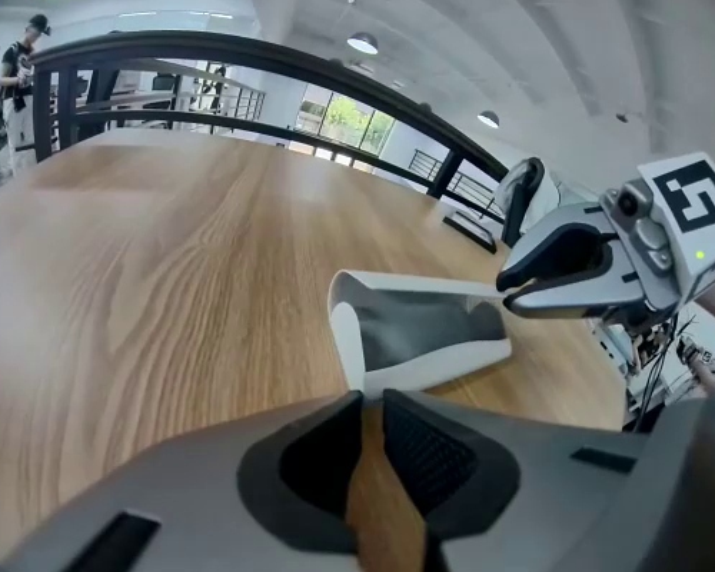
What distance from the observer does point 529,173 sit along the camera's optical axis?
2.041ft

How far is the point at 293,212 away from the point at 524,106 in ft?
19.86

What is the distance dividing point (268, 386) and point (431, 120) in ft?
2.76

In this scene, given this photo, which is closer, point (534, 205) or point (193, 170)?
point (193, 170)

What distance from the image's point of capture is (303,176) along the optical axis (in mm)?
363

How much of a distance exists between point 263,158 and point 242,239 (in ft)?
0.98

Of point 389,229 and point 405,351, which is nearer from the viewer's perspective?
point 405,351

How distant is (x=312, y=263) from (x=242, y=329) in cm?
8.9

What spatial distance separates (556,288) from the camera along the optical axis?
0.12 m

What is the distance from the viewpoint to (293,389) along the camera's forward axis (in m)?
0.11

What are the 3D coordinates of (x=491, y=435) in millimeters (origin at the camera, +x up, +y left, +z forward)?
(-49, -43, 54)

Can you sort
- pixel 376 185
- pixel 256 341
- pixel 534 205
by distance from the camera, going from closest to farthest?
pixel 256 341
pixel 376 185
pixel 534 205

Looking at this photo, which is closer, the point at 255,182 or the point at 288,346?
the point at 288,346

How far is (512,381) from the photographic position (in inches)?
6.51

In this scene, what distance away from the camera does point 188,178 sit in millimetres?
229

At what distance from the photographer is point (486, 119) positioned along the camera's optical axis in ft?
10.62

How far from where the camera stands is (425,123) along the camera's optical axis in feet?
1.99

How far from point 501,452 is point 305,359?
0.349ft

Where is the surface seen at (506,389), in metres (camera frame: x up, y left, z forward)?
(-0.092, -0.131, 0.156)

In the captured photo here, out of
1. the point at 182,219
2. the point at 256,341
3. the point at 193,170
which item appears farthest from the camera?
the point at 193,170

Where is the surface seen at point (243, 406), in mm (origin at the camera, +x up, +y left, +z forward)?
(-60, 57, 93)

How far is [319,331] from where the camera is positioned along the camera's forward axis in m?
0.14

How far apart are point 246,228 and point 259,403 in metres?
0.17
